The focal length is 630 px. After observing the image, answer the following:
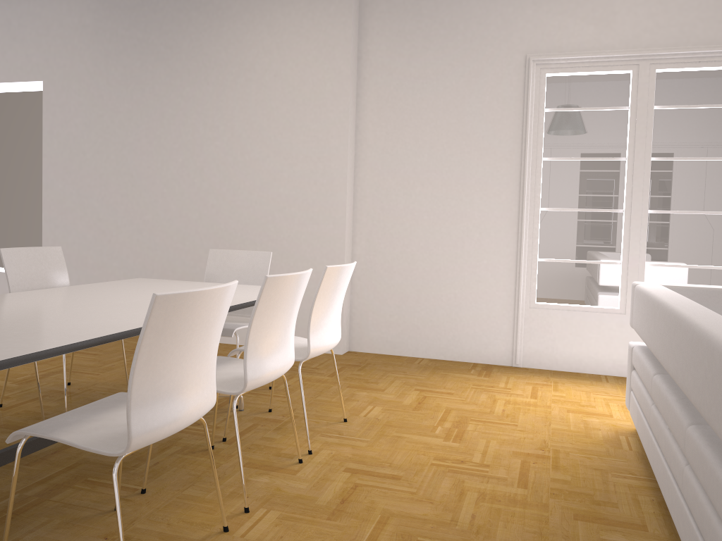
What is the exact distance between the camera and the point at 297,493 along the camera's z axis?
262 centimetres

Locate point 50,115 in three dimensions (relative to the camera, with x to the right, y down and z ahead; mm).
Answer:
(-3078, -1404, 6195)

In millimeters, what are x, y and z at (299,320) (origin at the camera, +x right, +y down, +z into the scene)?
(-542, 552, 5497)

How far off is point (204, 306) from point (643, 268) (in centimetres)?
392

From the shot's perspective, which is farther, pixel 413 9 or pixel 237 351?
pixel 413 9

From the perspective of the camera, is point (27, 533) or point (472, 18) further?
point (472, 18)

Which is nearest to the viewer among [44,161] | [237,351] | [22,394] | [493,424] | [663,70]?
[237,351]

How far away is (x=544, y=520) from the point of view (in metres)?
2.44

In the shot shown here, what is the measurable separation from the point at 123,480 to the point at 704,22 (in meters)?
4.87

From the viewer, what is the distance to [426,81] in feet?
17.2

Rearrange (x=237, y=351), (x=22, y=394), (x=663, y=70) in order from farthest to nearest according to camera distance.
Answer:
(x=663, y=70), (x=22, y=394), (x=237, y=351)

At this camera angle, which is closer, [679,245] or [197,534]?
[197,534]

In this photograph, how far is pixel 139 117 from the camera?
589cm

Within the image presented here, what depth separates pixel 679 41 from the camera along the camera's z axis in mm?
4680

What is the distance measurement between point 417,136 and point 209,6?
2.25 meters

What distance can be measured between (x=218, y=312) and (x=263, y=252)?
2192 millimetres

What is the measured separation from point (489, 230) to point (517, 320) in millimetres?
772

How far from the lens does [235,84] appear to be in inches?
220

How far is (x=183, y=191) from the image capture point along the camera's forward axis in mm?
5784

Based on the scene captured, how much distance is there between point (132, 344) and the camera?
219 inches

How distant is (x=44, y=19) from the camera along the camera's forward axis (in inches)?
243

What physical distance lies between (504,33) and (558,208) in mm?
1482

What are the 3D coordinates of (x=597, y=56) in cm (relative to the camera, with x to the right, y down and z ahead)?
(182, -155, 482)
